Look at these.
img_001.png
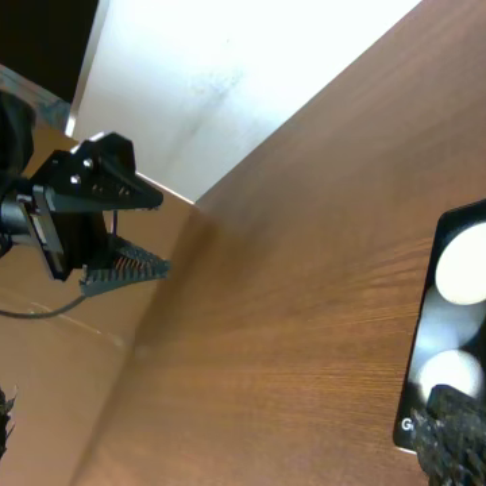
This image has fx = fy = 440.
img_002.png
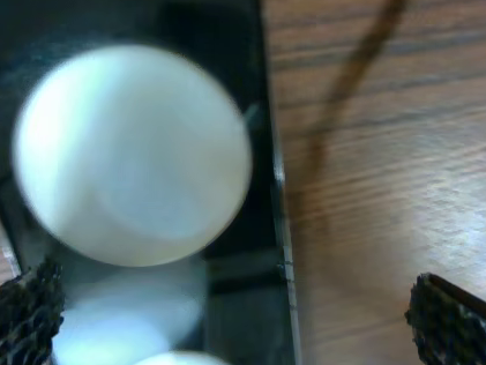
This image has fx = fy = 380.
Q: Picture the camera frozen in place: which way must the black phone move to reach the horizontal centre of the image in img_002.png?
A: Right
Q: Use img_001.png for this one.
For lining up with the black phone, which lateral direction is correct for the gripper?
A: Right
